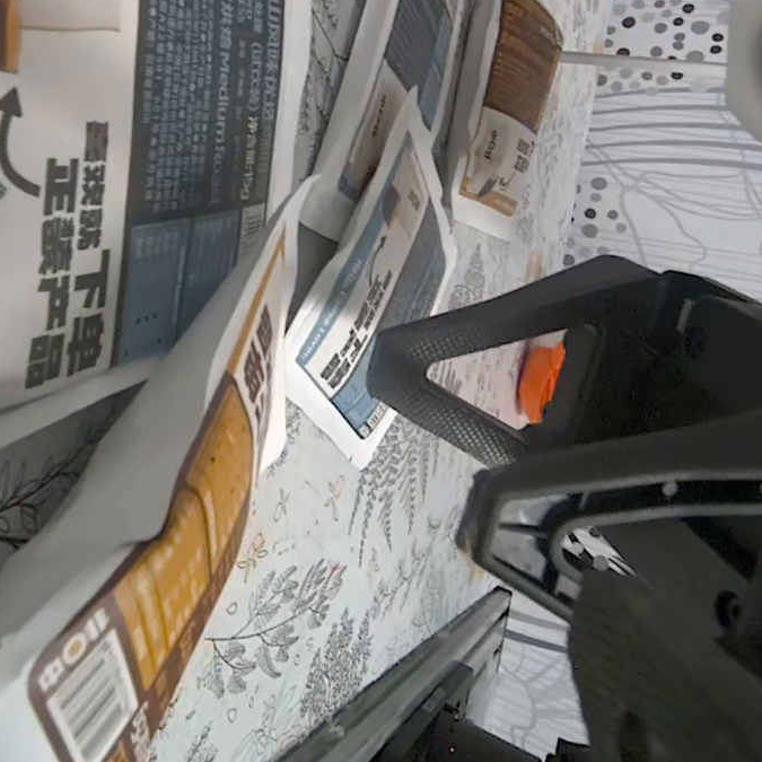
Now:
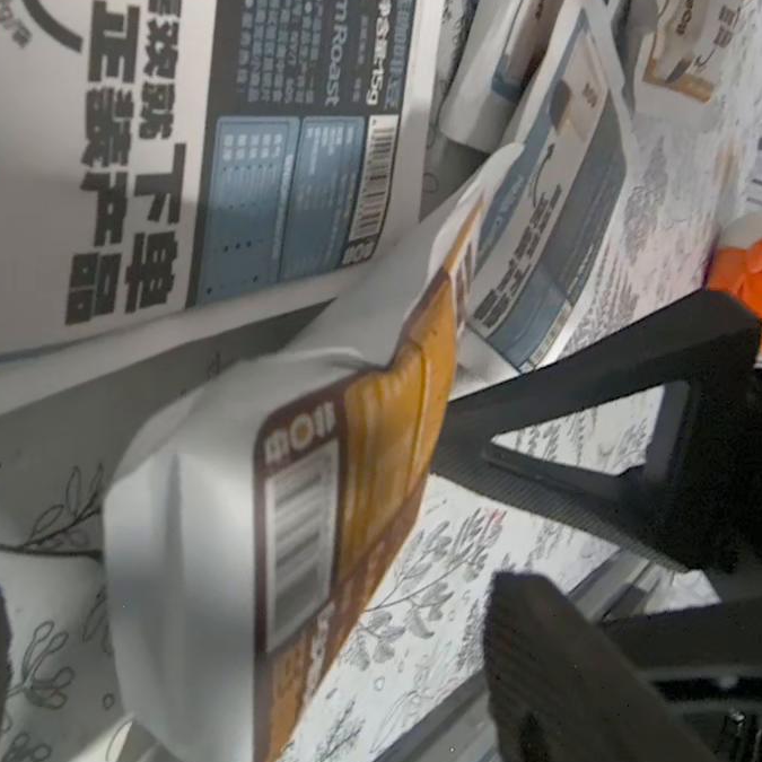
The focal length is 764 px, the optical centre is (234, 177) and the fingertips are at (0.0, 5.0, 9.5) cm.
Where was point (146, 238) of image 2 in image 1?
[82, 321]
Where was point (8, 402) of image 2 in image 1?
out of view
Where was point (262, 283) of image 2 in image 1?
[163, 344]
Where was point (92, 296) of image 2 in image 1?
[44, 366]
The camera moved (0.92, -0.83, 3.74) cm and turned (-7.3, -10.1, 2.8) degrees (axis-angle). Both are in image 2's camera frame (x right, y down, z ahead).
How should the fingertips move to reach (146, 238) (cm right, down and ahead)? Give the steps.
In image 1: (82, 321)
Lens distortion: small
Corrected for the turn = (82, 321) rotated by (7.3, 10.1, -2.8) degrees = (225, 224)
Parallax in x = 225 - 146 = 79 px
Pixels from centre = 225 - 234 = -9 px
Depth = (focal length × move right - pixels from centre × move ahead) / parallax = (764 × 0.92 - (-9) × 3.74) / 79 = (702.88 - (-33.66)) / 79 = 736.54 / 79 = 9.3 cm
Right of the camera = (x - centre x) × depth / focal length = (146 - 234) × 9.3 / 764 = -1.1 cm
Down from the camera = (y - centre y) × depth / focal length = (238 - 177) × 9.3 / 764 = 0.7 cm
Offset = (right, down, depth) - fingertips = (-1.1, 0.7, 9.3) - (0.0, 5.0, 9.5) = (-1.1, -4.3, -0.2) cm
Between the fingers? no
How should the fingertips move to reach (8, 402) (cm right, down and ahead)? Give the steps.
In image 1: out of view, so can't triangulate
Depth by eye ≈ 9.0 cm
Right of the camera ≈ -2.7 cm
Down from the camera ≈ 2.5 cm
Offset = (right, down, depth) - fingertips = (-2.7, 2.5, 9.0) - (0.0, 5.0, 9.5) = (-2.7, -2.5, -0.5) cm
Between the fingers? no
